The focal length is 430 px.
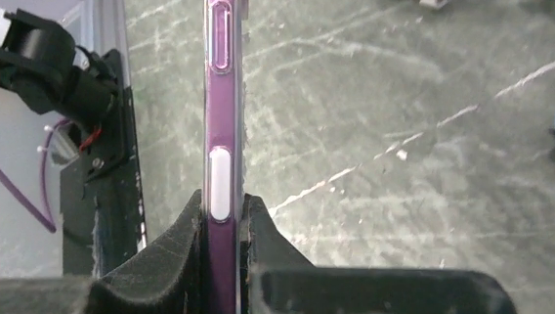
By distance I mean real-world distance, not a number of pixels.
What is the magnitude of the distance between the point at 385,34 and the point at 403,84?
2.31 inches

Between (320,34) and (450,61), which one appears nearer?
(450,61)

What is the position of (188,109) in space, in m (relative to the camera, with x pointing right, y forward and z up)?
(-0.102, 0.475, 0.054)

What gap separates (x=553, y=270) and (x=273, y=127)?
0.241 meters

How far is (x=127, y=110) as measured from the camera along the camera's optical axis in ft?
1.713

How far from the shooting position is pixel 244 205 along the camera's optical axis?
4.72 inches

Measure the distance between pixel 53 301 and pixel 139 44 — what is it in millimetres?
598

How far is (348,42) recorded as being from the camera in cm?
40.3

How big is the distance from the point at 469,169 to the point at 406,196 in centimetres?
4.6

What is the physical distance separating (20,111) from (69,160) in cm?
21.5

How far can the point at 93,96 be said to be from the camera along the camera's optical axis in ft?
1.637

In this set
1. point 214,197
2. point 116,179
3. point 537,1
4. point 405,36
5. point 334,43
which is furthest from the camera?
point 116,179

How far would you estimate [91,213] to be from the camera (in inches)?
18.55

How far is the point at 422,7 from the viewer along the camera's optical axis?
38.1cm

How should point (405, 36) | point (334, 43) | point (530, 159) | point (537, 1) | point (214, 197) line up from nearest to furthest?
point (214, 197)
point (530, 159)
point (537, 1)
point (405, 36)
point (334, 43)

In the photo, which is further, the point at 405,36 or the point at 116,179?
the point at 116,179

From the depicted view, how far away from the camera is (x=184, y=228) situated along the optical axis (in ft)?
0.338

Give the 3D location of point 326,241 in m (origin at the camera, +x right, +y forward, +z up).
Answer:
(0.038, 0.335, -0.065)

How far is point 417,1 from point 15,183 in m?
0.566

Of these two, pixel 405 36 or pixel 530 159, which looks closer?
pixel 530 159

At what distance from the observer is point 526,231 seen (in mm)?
276

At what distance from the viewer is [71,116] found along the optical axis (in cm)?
49.8

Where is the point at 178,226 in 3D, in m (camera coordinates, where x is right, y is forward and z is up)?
(-0.025, 0.104, -0.017)
